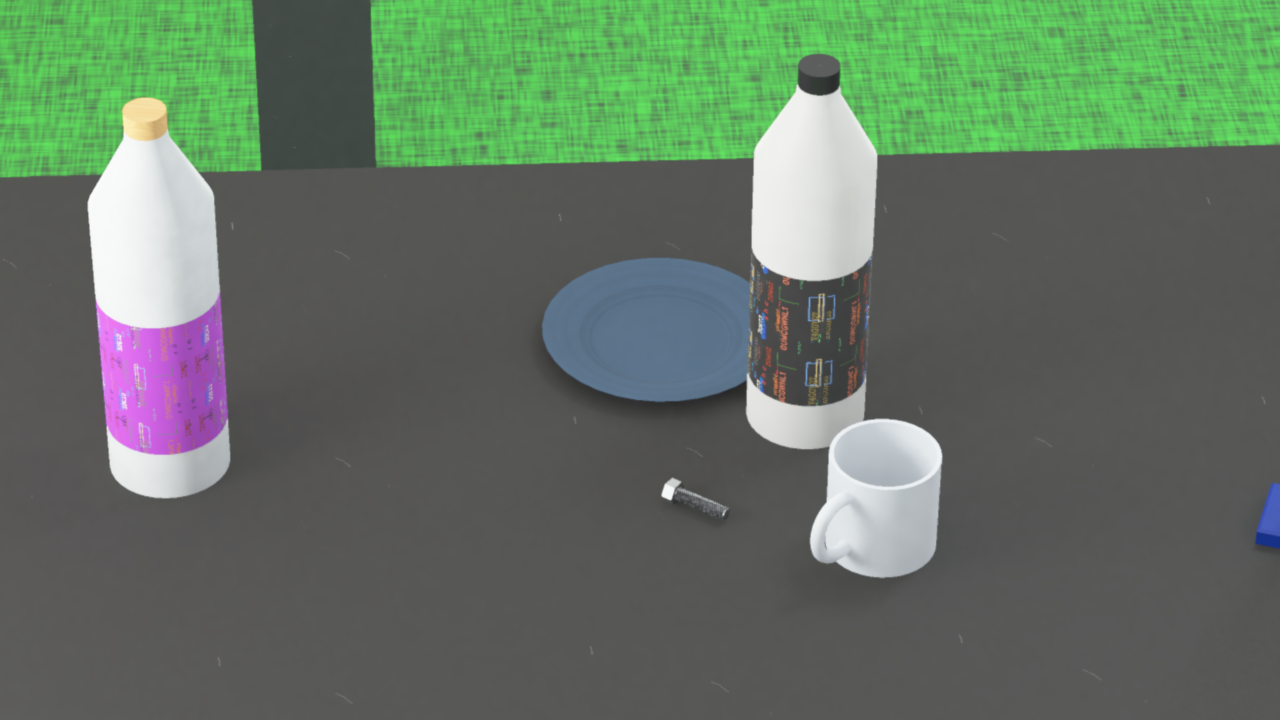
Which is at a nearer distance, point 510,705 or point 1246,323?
point 510,705

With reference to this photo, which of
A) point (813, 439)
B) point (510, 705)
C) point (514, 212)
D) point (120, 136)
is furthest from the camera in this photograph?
point (120, 136)

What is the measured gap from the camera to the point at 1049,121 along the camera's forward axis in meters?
4.960

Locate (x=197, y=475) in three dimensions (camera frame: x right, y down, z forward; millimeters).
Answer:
(-322, 84, 3136)

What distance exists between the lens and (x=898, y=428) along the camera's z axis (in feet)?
10.134

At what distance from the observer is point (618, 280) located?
333.6cm

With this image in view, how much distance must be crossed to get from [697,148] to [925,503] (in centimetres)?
189.7

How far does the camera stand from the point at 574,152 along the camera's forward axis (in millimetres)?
4902

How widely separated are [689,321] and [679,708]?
436 millimetres

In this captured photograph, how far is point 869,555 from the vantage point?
3.065 metres

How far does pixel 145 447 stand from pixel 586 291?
0.397 meters

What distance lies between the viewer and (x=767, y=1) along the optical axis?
5.156 m

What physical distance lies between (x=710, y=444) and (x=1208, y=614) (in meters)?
0.397

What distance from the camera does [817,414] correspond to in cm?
317.2

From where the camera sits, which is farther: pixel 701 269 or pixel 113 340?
pixel 701 269

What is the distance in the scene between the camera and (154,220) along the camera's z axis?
2.996 meters

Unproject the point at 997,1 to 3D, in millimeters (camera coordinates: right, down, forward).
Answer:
(428, -429, 5160)

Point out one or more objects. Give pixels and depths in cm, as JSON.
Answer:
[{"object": "plate", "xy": [652, 329], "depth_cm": 329.9}]
